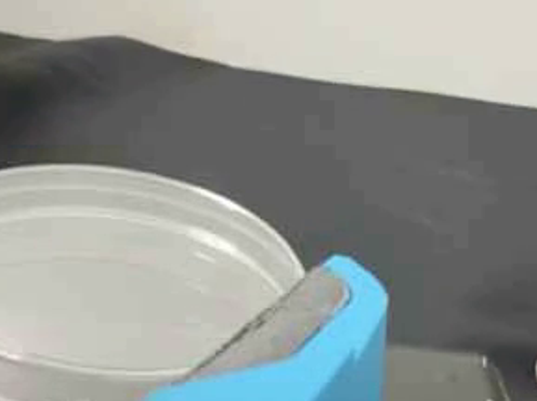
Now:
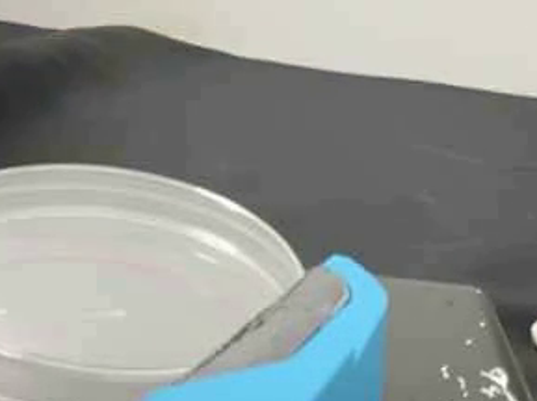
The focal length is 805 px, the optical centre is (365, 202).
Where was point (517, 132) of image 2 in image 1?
[519, 146]
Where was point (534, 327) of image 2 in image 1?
out of view
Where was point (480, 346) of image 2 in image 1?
out of view
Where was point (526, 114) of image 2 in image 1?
[528, 126]
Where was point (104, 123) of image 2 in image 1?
[93, 140]
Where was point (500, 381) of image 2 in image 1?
out of view
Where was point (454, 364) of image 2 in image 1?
out of view
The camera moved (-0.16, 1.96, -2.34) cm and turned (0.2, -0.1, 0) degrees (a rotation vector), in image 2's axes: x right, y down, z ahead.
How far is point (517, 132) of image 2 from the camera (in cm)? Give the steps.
Match in image 1: (519, 146)
Lens distortion: small
With the camera's turn undone = (519, 146) rotated by (-0.2, 0.1, 0) degrees = (520, 149)
Parallax in y = 149 − 132 = 17 px
Pixels from centre = 149 − 202 = -53 px
Depth = (focal length × move down − pixels from centre × move ahead) ÷ parallax = (805 × 1.96 − (-53) × (-2.34)) ÷ 17 = (1577.8 − 124.02) ÷ 17 = 1453.78 ÷ 17 = 85.5 cm
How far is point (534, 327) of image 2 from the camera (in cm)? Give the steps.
Match in image 1: out of view, so can't triangulate
Depth ≈ 47.1 cm
